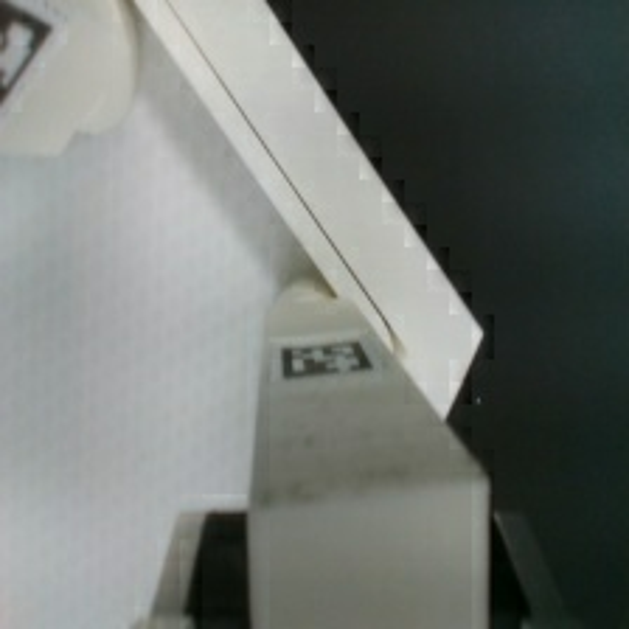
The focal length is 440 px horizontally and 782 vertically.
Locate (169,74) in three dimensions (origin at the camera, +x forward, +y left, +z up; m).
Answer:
(0.171, 0.057, 0.051)

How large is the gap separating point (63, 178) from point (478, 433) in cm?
18.1

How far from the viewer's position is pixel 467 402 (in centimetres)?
19.5

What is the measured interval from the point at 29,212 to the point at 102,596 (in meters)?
0.093

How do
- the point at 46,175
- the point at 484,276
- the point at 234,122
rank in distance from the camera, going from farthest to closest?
the point at 484,276 > the point at 46,175 > the point at 234,122

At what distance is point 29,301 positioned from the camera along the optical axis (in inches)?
6.85

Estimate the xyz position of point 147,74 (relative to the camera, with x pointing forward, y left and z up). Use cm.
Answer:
(17.0, 6.5, 5.0)

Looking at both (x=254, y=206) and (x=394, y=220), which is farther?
(x=254, y=206)

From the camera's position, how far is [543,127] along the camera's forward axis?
186 mm

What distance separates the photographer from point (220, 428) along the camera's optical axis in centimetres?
18.5

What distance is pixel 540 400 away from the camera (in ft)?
0.649

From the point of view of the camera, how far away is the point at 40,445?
17.9cm

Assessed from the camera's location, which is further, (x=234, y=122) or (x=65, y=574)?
(x=65, y=574)

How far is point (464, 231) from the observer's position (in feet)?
0.616

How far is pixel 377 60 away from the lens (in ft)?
0.583

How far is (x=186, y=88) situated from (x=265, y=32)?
0.041 meters

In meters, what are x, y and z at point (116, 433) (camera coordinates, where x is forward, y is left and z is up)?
(0.182, 0.083, -0.029)

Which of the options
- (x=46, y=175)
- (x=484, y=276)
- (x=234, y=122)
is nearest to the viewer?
(x=234, y=122)

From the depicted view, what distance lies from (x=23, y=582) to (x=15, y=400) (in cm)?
4.4

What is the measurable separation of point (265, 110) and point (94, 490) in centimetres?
11.4

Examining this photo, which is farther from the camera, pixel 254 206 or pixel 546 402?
pixel 546 402

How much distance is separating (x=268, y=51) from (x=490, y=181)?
0.098 meters

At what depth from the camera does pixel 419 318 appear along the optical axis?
0.162 metres
